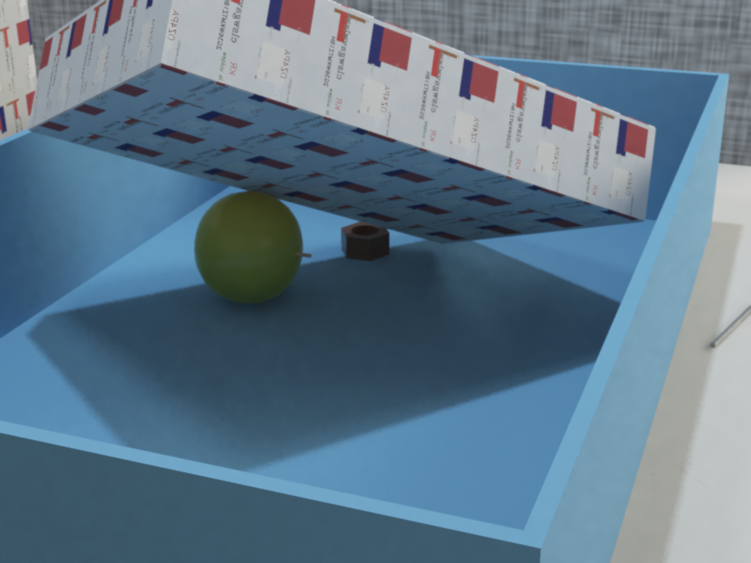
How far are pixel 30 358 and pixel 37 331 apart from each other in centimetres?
3.7

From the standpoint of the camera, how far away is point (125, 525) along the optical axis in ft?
1.237

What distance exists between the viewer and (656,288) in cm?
53.8

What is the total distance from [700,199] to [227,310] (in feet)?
1.026

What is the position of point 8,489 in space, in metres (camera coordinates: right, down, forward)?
(-0.125, 0.071, 0.391)

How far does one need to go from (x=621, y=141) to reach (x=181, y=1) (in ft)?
0.911

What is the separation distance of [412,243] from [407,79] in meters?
0.280

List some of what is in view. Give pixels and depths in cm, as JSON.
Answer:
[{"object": "box", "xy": [340, 117], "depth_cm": 55.8}]

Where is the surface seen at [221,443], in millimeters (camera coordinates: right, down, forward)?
(-80, 84, 595)

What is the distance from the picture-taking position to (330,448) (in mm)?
590

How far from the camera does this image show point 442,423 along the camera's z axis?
61.2 centimetres

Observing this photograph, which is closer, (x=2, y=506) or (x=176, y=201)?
(x=2, y=506)

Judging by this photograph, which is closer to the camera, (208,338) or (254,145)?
(254,145)

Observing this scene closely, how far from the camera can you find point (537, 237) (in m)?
0.860

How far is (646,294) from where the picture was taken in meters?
0.498

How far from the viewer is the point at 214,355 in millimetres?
687

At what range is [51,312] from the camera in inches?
29.31
